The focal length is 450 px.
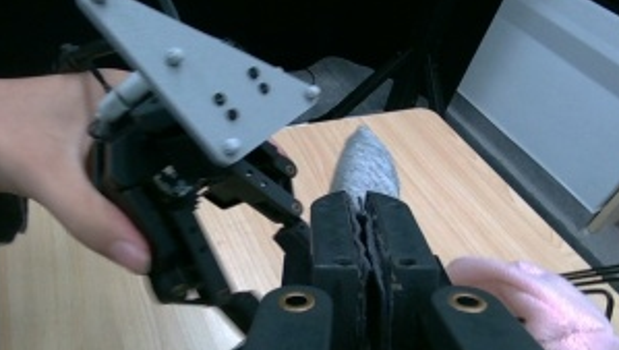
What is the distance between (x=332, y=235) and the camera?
0.087 meters

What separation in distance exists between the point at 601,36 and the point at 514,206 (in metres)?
1.043

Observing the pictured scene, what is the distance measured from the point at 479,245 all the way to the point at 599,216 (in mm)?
1157

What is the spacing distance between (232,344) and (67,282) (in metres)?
0.160

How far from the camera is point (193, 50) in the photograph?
6.11 inches

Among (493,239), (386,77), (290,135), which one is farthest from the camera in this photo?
(386,77)

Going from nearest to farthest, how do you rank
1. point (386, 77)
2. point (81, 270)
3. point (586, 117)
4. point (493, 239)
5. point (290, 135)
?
point (81, 270) < point (493, 239) < point (290, 135) < point (586, 117) < point (386, 77)

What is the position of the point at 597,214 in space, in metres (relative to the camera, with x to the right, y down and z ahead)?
(0.925, 0.126, 1.415)

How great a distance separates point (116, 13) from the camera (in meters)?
0.141

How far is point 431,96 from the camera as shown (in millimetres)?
1580

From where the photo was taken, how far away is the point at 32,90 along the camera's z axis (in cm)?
21.6

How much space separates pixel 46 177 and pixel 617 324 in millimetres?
545

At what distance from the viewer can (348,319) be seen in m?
0.076

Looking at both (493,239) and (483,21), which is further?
(483,21)

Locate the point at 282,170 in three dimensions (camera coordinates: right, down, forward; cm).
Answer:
(-1.5, -0.2, 25.1)

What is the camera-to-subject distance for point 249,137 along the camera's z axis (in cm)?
16.4

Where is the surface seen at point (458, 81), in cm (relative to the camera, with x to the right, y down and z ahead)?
(51.2, -31.8, 155.2)

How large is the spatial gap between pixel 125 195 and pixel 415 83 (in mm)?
1565

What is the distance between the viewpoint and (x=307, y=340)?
5.9cm

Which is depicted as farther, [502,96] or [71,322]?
[502,96]

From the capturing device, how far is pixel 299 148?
0.596 m

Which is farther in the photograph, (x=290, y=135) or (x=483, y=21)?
(x=483, y=21)

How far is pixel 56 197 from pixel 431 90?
1510 mm
